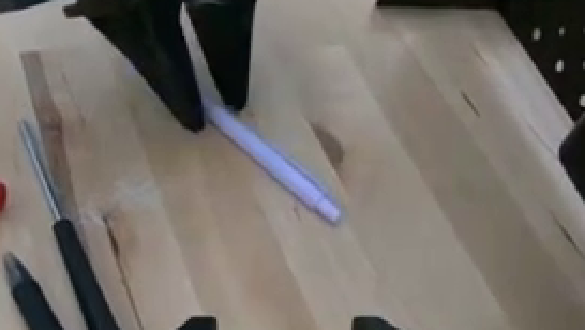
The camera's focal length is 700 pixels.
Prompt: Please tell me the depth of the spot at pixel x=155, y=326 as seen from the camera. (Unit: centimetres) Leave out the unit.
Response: 26.2

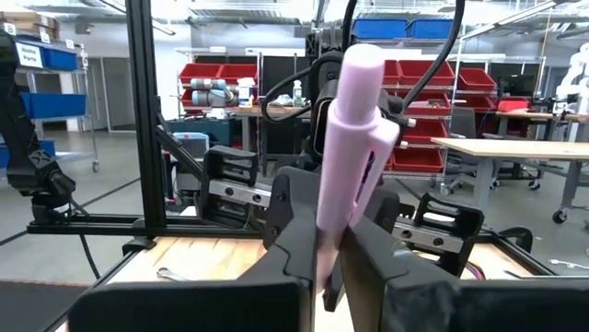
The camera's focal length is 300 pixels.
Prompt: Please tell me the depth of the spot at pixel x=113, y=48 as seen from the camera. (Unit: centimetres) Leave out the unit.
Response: 479.1

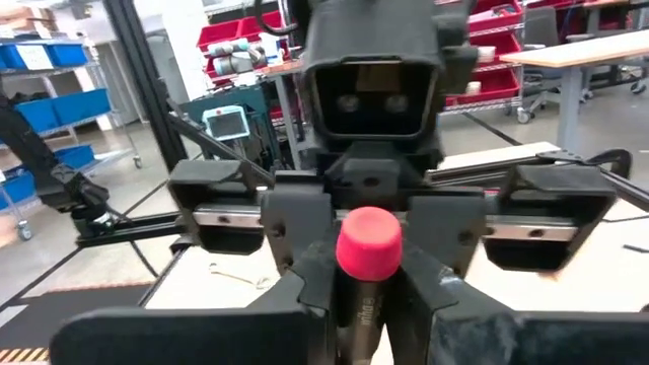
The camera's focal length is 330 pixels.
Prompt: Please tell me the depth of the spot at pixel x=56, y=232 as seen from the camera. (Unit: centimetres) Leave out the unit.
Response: 288.5

